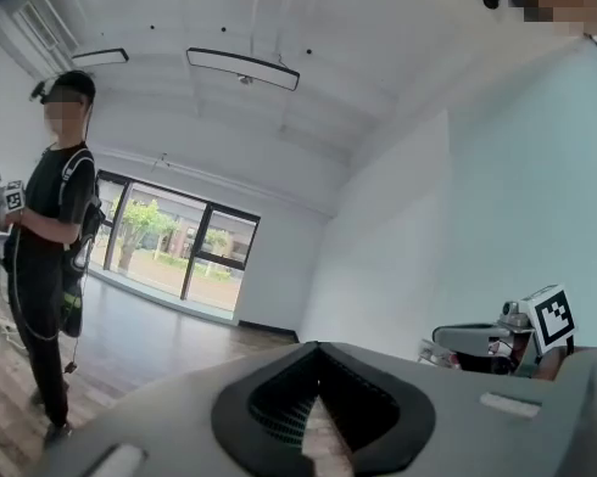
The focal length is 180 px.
Query: What's the distance to point column 184, row 230 from the camera position? Measure in feet. Roughly is fine. Format: JSON
Result: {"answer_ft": 10}
Query: Point column 245, row 102 is how far from the camera? Measure in feet. Roughly is fine. Format: JSON
Result: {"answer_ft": 9}
Query: Please tell me the depth of point column 336, row 127 as seen from the camera. Measure in feet. Roughly is fine. Format: JSON
Result: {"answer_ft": 9}
Query: How far does the camera sit from point column 207, row 157? Measure in feet. Roughly is fine. Format: JSON
Result: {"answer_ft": 9}
Query: Tell me the distance from the viewpoint to point column 227, row 116. Measure in feet. Roughly is fine. Format: JSON
Result: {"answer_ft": 9}
Query: Report the depth value at point column 193, row 181. Measure in feet. Roughly is fine. Format: JSON
Result: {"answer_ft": 9}
Query: If I'm looking through this camera, how far away is point column 283, row 340? Measure in feet. Roughly is fine. Format: JSON
Result: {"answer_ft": 9}
